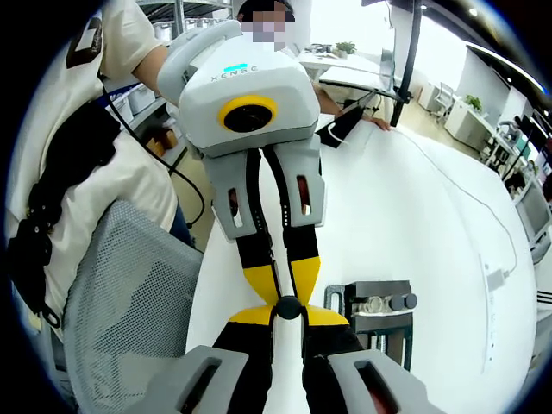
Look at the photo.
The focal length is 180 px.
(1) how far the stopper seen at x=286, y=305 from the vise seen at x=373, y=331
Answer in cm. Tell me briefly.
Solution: Somewhere around 12.8 cm.
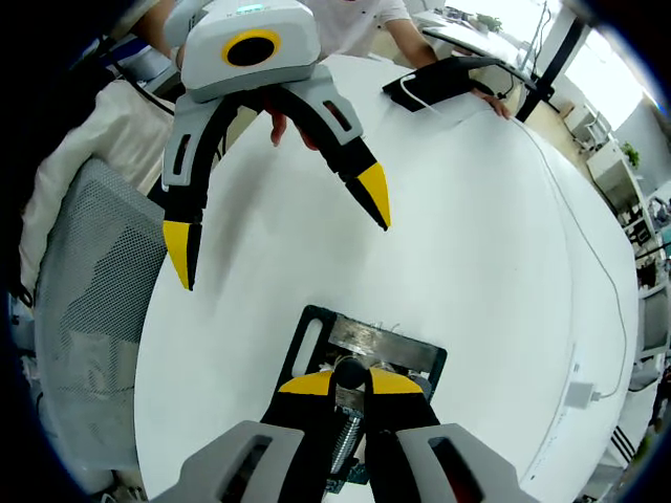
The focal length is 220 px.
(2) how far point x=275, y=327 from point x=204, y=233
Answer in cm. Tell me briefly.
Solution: Somewhere around 13.0 cm.
